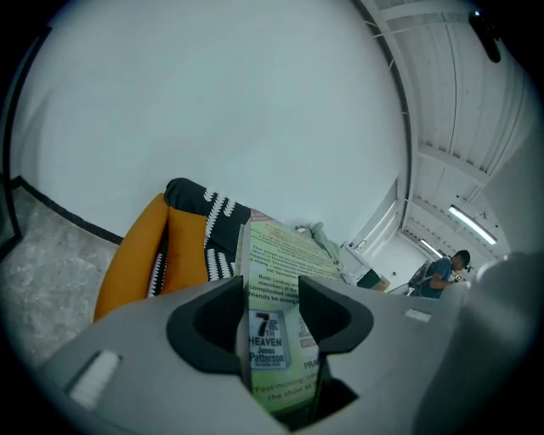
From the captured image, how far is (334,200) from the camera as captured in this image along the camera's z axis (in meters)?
1.145

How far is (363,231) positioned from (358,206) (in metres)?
1.437

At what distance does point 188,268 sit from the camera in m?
0.375

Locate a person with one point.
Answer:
[441,273]

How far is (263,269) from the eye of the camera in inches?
4.07

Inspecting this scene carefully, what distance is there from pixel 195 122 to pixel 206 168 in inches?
8.83

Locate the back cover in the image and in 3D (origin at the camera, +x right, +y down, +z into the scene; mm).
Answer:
(274,315), at (3, 77, 81)

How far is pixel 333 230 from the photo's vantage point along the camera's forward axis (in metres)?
1.415

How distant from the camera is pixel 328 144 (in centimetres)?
80.6

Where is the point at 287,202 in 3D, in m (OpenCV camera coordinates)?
(0.118, -0.075, 0.913)

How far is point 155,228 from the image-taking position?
359 millimetres

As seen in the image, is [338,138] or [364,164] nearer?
[338,138]

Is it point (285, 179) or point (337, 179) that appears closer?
point (285, 179)

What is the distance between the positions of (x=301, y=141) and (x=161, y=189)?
2.727 feet

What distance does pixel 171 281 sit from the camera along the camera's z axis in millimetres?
317

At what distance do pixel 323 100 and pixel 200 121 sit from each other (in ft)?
2.416

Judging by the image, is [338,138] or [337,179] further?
[337,179]

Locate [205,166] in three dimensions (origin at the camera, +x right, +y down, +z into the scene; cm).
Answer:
(-32.7, -22.9, 57.9)

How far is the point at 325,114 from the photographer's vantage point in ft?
2.240
